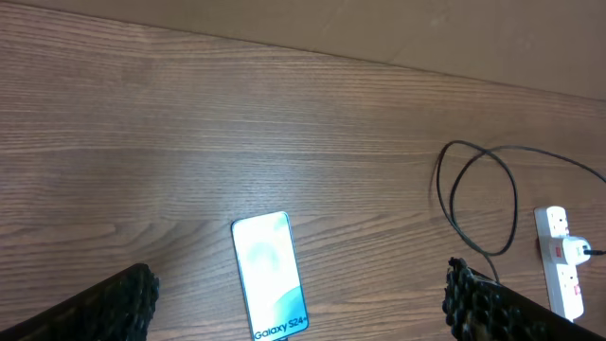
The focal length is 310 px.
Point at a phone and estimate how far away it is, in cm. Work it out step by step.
Pixel: (263, 242)
Endpoints: (242, 282), (297, 272)
Size in pixels = √((297 − 242)² + (282 − 272)²) = 56 px
Physical size ≈ 7.2 cm
Depth = focal length × physical size ÷ size in pixels = 310 × 7.2 ÷ 56 = 39.9 cm
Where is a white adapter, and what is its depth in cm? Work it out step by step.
Pixel: (562, 247)
Endpoints: (558, 206), (577, 317)
Size in pixels = √((577 − 558)² + (317 − 206)²) = 113 px
Physical size ≈ 20.8 cm
Depth = focal length × physical size ÷ size in pixels = 310 × 20.8 ÷ 113 = 57.1 cm
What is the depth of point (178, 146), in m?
0.392
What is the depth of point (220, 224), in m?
0.394
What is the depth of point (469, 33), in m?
0.464
